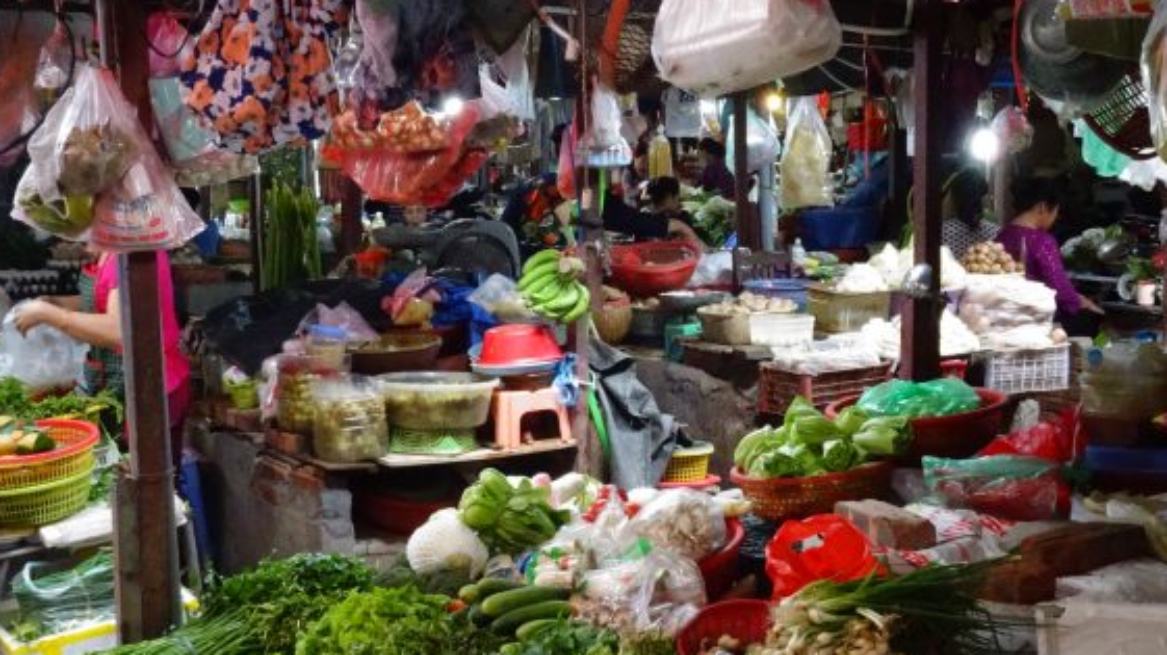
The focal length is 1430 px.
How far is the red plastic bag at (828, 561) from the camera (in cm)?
371.9
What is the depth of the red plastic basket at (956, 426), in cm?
468.8
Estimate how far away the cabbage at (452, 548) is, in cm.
470.7
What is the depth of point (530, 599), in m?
4.047
